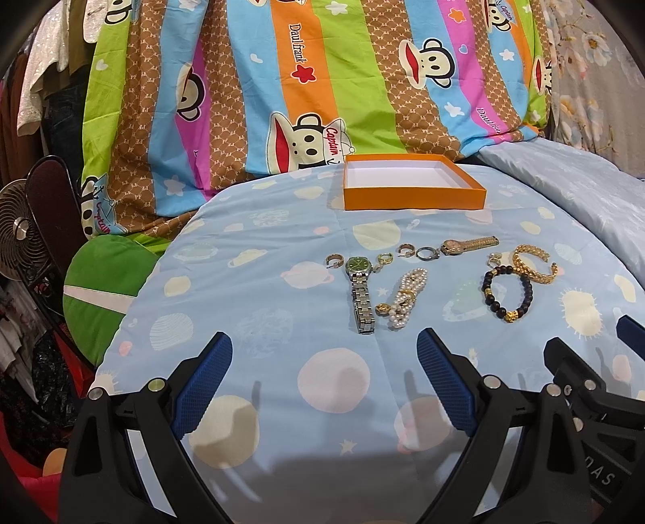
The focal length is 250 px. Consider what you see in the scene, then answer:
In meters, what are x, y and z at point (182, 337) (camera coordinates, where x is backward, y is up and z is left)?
(-0.184, -0.066, 0.121)

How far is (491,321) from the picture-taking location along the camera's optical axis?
15.8 centimetres

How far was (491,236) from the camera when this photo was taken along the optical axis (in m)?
0.24

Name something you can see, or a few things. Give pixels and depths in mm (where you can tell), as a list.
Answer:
- open gold chain-pattern bangle (534, 264)
- gold band (468, 245)
- green dial (358, 265): 229 mm

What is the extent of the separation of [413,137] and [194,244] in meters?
0.55

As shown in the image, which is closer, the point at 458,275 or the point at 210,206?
the point at 458,275

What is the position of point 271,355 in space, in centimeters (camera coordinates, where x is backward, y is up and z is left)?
(-16.7, -6.7, 3.6)

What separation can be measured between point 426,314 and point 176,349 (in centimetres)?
20.5

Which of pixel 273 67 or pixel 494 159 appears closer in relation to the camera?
pixel 494 159

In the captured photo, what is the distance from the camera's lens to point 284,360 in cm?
16.2

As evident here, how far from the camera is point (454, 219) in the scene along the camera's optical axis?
27.4 cm

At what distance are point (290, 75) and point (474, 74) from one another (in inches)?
24.14

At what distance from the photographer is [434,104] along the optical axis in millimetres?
546

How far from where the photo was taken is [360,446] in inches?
4.32

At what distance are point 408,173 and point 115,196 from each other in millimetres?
652

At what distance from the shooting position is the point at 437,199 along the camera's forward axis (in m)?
0.30

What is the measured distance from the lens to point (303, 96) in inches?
20.78

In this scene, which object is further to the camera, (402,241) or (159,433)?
(402,241)
